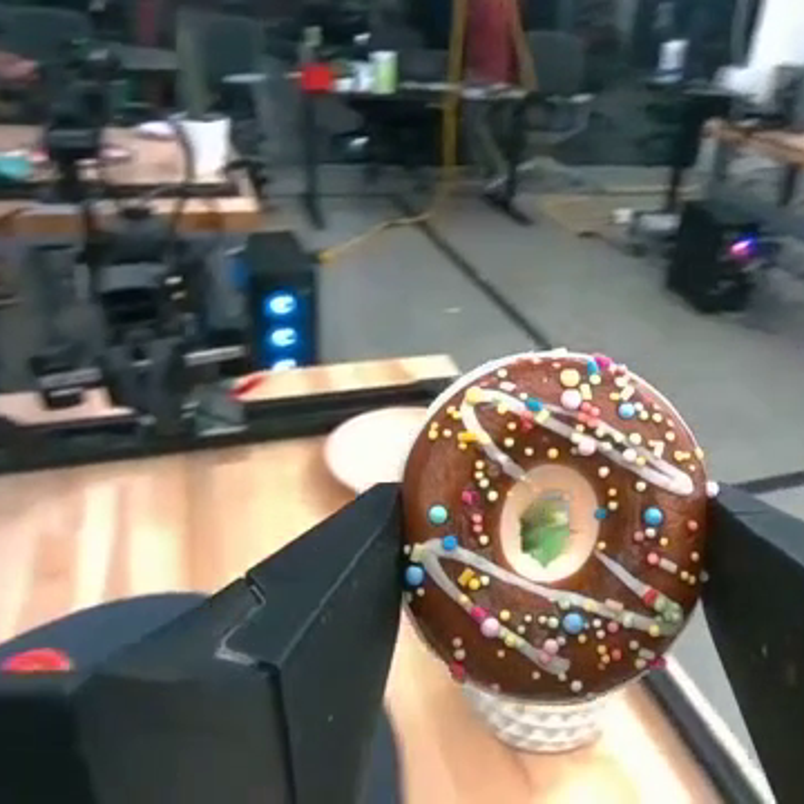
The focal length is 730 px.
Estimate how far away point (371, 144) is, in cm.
502.6
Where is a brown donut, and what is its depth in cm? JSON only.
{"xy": [554, 584], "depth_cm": 9.6}
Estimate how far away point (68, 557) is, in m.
0.70
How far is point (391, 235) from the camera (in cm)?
441.9
